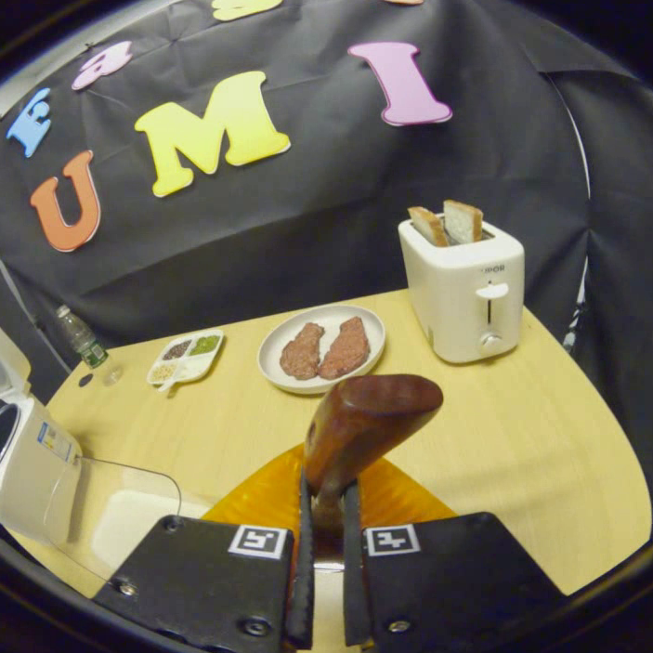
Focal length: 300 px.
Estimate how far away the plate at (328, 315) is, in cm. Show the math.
Actual size ≈ 20.3 cm
Opposite edges: (264, 375), (380, 320)
Apparent size = √((380 - 264)² + (375 - 320)²) = 128 px
Depth = focal length × actual size / apparent size = 300 × 20.3 / 128 = 47.6 cm
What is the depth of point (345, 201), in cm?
60.0
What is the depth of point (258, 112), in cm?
49.1
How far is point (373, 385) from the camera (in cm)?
7.6
